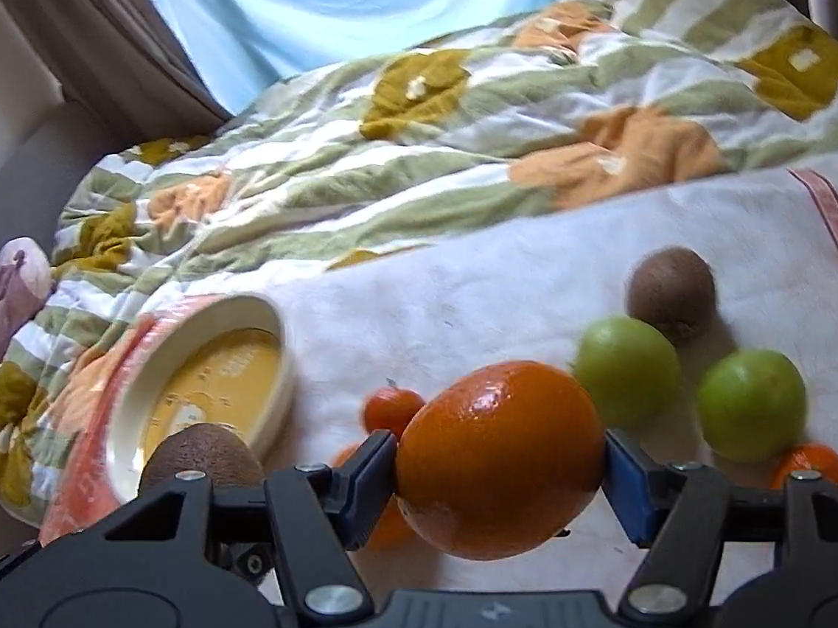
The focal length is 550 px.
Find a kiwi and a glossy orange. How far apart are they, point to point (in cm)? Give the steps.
Kiwi: at (671, 287), depth ~ 27.6 cm
Glossy orange: at (500, 461), depth ~ 11.2 cm
Difference across the image ~ 10.1 cm
Depth difference = 27.6 - 11.2 = 16.4 cm
Straight-line distance = sqrt(difference across the image**2 + depth difference**2) = sqrt(10.1**2 + 16.4**2) = 19.3 cm
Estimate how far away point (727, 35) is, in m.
0.832
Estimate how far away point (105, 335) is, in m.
0.916
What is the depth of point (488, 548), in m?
0.117
